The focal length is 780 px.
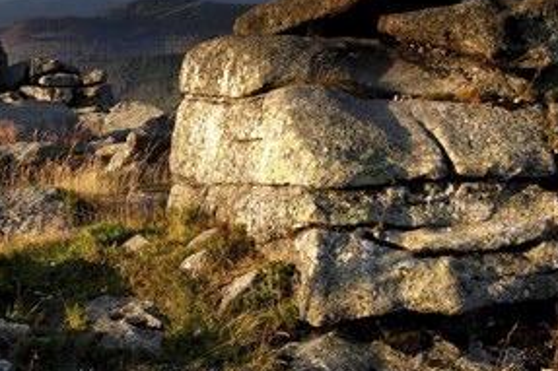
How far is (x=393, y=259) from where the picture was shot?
11.7 metres

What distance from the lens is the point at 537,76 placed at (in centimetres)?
1369

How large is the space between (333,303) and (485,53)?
5.41 metres

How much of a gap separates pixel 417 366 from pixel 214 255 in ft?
12.9

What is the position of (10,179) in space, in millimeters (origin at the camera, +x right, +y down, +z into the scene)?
(-8021, -166, 22948)

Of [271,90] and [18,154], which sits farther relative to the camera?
[18,154]

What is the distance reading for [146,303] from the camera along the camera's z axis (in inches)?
484

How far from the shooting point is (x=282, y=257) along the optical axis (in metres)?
12.6

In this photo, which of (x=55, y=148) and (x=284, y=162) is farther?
(x=55, y=148)

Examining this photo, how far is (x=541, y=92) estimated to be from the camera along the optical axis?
13684mm

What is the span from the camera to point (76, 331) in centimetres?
1126

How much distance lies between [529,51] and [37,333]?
361 inches

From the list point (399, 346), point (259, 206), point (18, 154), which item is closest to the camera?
point (399, 346)

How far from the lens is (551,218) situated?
12.2 meters

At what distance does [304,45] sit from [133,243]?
16.2 ft

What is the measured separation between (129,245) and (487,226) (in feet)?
20.9

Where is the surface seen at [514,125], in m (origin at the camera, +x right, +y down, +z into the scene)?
(3.86, -1.01, 13.15)

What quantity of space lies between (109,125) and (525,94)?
25.2 metres

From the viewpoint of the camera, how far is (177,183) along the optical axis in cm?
1599

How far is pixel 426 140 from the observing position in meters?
12.9

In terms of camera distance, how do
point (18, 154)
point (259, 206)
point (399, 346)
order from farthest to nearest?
point (18, 154) > point (259, 206) > point (399, 346)

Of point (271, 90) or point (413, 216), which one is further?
point (271, 90)

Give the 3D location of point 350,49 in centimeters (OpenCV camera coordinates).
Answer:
(138, -262, 1494)
